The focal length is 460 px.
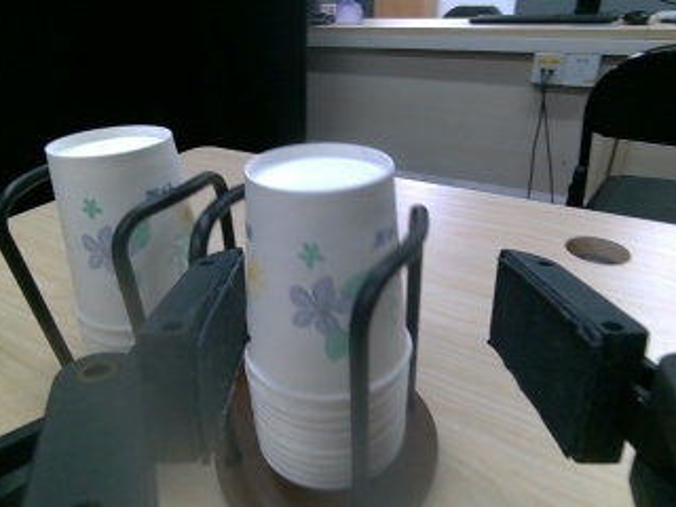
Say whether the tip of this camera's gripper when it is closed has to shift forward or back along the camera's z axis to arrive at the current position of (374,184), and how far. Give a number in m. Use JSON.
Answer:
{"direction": "forward", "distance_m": 0.036}

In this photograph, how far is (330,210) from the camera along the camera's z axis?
144 millimetres

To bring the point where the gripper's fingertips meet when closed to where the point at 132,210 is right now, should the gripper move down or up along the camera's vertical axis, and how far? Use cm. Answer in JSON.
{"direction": "up", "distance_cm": 2.3}

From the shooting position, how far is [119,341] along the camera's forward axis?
0.699 feet

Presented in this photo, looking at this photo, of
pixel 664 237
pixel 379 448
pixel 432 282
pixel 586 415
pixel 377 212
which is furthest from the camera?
pixel 664 237

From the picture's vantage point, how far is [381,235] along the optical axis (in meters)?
0.157

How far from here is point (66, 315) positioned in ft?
1.091

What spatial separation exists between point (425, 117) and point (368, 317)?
60.17 inches

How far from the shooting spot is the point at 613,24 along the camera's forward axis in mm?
1300

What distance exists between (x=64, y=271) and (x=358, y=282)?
0.334 metres

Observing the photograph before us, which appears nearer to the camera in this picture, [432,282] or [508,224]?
[432,282]

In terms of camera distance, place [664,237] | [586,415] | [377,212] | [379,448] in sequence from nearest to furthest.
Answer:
[586,415] < [377,212] < [379,448] < [664,237]

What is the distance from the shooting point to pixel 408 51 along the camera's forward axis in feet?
4.896

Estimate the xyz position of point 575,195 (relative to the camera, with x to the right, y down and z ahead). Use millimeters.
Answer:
(513, -126, 995)

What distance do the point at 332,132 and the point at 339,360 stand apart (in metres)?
1.673

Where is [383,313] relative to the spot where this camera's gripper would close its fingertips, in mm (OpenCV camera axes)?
(10, 16, 57)

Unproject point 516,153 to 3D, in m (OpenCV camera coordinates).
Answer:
(0.569, -0.320, 1.468)

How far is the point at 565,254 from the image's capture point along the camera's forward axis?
1.269 feet

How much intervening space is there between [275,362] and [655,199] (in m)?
1.116

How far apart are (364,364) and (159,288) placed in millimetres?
112

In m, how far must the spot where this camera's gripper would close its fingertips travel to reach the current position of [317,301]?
0.048

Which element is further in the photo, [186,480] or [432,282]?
[432,282]

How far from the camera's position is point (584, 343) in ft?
0.232

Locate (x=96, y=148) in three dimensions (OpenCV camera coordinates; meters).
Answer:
(-0.101, -0.044, 0.189)

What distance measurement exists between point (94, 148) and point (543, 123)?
1448 millimetres

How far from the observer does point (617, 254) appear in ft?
1.311

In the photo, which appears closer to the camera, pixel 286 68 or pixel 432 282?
pixel 432 282
